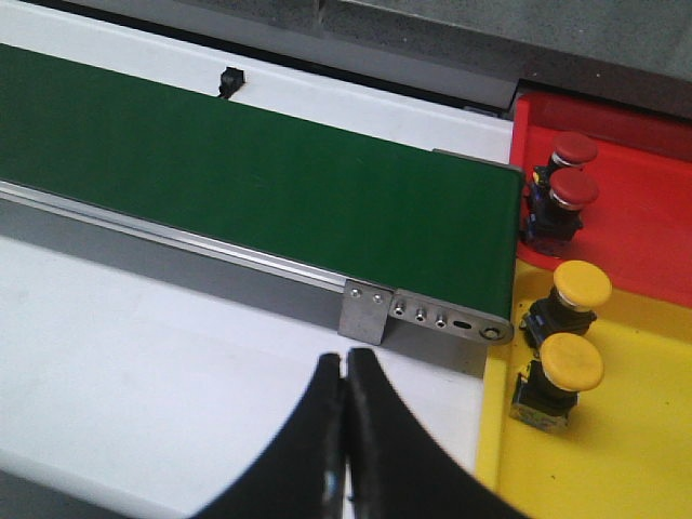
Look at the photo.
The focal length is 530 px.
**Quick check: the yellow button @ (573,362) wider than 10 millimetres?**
yep

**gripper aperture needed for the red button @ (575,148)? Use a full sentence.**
The true width of the red button @ (575,148) is 35 millimetres.

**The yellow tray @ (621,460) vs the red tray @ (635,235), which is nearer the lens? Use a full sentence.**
Between the yellow tray @ (621,460) and the red tray @ (635,235), the one closer to the camera is the yellow tray.

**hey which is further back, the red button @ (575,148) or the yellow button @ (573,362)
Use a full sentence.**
Checking the red button @ (575,148) against the yellow button @ (573,362), the farther from the camera turns out to be the red button.

